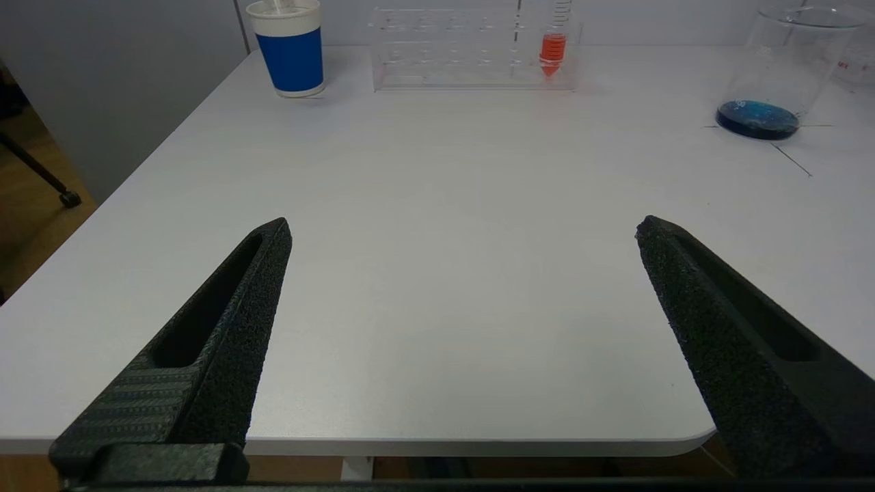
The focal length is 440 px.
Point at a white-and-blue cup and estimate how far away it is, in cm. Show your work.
Pixel: (299, 48)
Edge pixels: (261, 49), (321, 46)
Apparent size = √((321 − 261)² + (49 − 46)²) = 60 px
Actual size ≈ 6.5 cm
Distance from the camera = focal length × actual size ÷ apparent size = 440 × 6.5 ÷ 60 = 47.7 cm
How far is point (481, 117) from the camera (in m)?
0.473
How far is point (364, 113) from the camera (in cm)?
48.1
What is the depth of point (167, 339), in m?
0.079
